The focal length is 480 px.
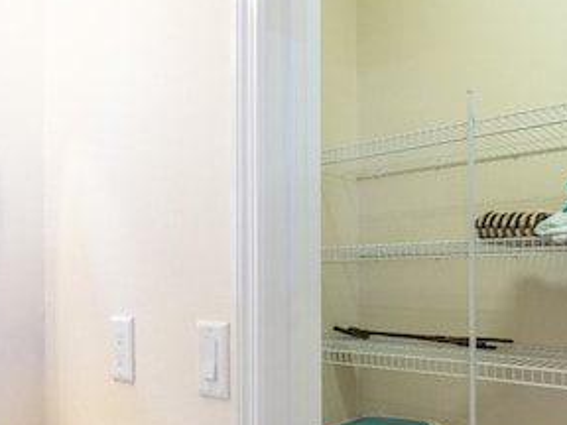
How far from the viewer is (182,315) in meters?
0.88

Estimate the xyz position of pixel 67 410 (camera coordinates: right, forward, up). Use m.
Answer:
(-0.43, 1.14, -0.43)

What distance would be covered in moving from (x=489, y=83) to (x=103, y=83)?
3.41ft

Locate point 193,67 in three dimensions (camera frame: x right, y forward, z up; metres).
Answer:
(-0.13, 0.90, 0.23)

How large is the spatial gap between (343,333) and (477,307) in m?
0.48

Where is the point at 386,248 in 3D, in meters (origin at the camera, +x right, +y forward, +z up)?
(0.30, 1.32, -0.11)

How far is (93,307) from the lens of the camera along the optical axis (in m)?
1.10

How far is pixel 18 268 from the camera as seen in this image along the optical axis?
4.01ft

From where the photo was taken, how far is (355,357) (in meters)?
1.43

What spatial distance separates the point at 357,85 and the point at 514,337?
107cm

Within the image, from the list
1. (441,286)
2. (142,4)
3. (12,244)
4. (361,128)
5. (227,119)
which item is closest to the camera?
(227,119)

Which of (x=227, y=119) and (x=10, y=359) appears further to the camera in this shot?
(x=10, y=359)

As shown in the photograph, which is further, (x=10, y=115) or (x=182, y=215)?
(x=10, y=115)

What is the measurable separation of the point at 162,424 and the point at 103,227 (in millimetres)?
408

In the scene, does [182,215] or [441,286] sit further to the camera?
[441,286]

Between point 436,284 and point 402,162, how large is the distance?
1.45 feet

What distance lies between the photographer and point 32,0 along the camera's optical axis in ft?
4.27

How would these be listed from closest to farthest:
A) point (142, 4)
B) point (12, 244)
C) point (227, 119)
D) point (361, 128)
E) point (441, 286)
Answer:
point (227, 119) → point (142, 4) → point (12, 244) → point (441, 286) → point (361, 128)

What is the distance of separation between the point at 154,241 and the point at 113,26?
44 centimetres

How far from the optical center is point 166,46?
0.97 m

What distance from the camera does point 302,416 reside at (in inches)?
30.0

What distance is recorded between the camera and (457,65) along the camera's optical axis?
1.53 meters

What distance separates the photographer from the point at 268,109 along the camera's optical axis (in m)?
0.78
